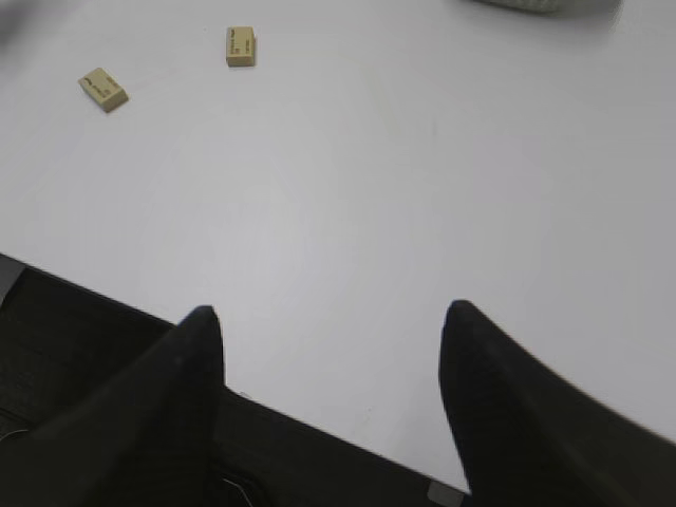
In which direction and by how much should the end effector translate sideways to align with the yellow eraser at (97, 83)? Answer: 6.9 inches to the left.
How far ahead of the fingertips is the yellow eraser at (97, 83), measured along the gripper's pointing direction? Answer: 12.5 inches.
Where is the yellow eraser at (97, 83) vertically relative to where my hand is pointing, in the wrist camera image? Answer: 0.5 inches up.
